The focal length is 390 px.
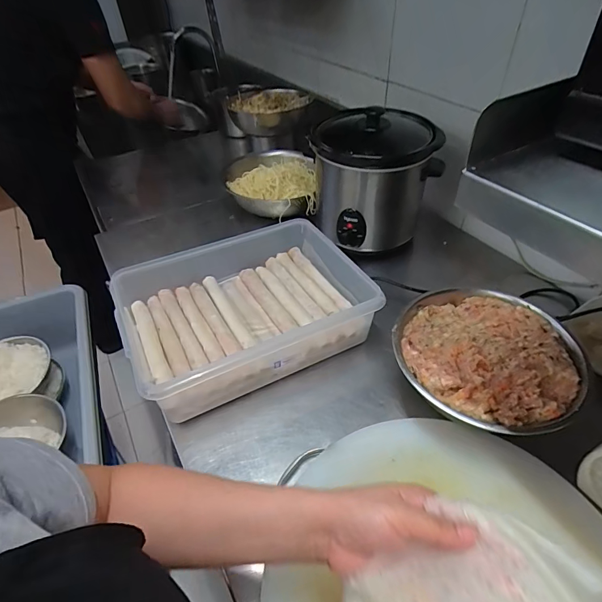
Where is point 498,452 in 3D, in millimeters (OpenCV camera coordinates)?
(246, 189, 489)

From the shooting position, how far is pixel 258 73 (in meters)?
1.199

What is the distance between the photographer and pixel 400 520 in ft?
0.910

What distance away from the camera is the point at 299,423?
53.7 centimetres

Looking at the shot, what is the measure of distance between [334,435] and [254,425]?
10.8 centimetres

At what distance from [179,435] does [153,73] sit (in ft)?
4.204

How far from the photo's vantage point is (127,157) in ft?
3.812

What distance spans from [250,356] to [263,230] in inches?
11.13

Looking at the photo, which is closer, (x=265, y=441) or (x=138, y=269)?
(x=265, y=441)

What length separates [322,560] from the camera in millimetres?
292

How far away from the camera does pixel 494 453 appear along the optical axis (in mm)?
487

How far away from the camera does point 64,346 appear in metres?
0.935

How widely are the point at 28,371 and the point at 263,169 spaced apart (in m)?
0.644

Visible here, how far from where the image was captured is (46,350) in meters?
0.818

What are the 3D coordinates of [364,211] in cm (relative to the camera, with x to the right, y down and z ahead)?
(12.5, -17.6, 76.9)

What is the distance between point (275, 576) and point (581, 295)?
64.3 cm

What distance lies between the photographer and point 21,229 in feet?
7.207

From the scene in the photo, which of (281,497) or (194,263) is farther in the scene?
(194,263)

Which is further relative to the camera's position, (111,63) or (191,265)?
(111,63)

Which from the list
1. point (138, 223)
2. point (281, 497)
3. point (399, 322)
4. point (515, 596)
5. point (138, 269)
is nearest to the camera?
point (515, 596)

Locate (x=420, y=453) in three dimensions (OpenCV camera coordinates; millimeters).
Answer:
(149, 190, 489)

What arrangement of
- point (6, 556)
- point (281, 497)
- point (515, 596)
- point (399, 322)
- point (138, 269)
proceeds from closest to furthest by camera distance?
point (6, 556), point (515, 596), point (281, 497), point (399, 322), point (138, 269)

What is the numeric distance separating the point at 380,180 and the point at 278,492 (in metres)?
0.552
